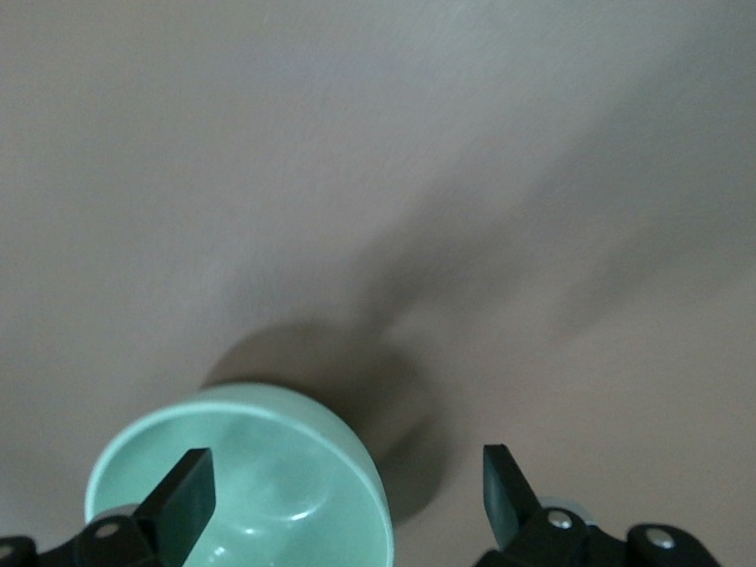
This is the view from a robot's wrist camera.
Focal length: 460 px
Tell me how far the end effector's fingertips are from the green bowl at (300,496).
Estimated at 9.1 centimetres.
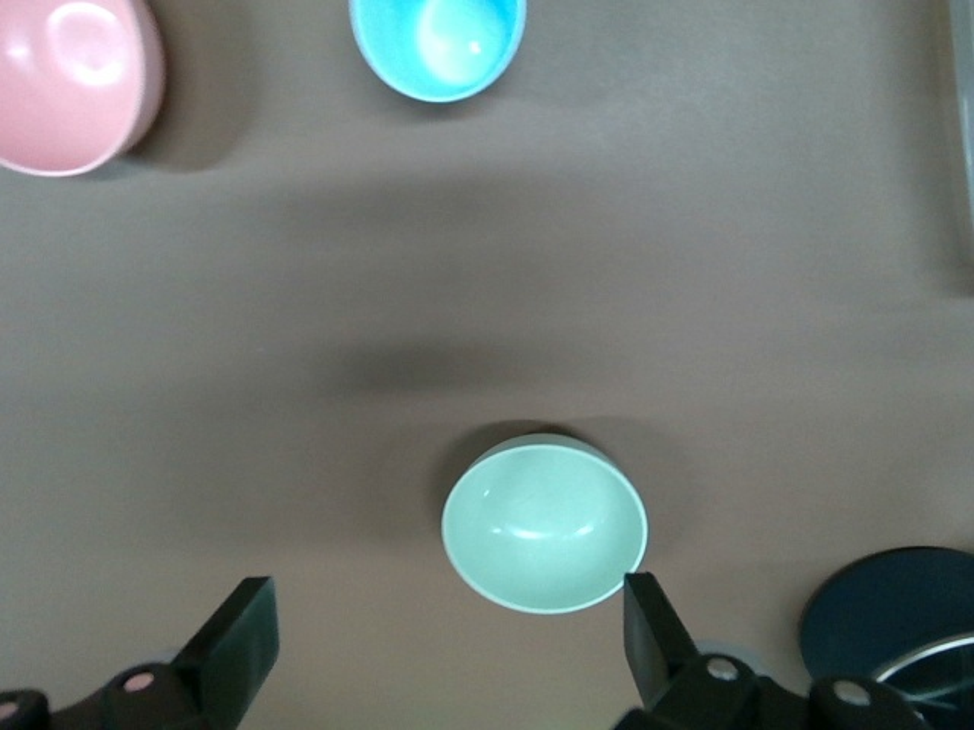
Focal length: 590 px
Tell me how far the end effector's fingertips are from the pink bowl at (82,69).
Estimated at 37.6 centimetres.
